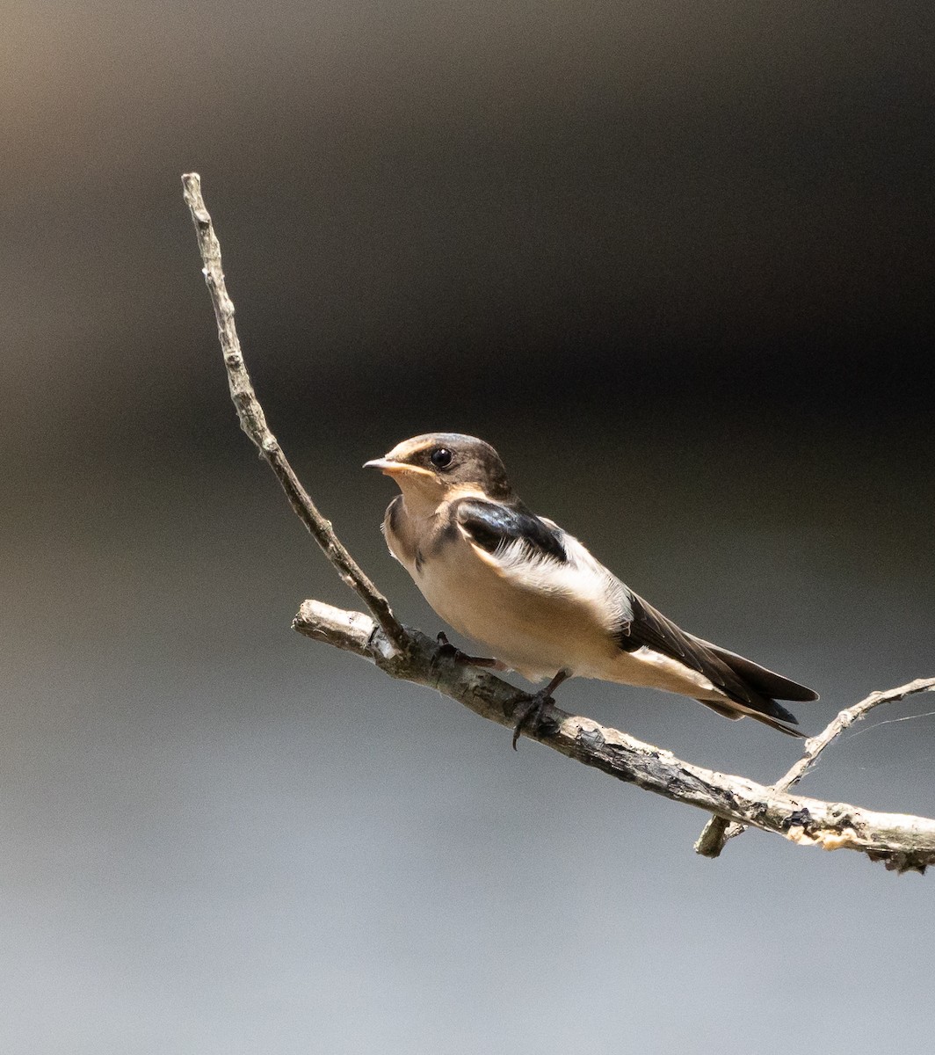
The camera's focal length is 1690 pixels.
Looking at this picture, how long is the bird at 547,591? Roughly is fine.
138 mm

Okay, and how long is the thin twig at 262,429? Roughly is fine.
129 mm

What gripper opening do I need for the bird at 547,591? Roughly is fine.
40 mm

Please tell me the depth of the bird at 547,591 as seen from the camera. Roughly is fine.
452 mm

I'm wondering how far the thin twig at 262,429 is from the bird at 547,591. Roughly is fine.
89 mm

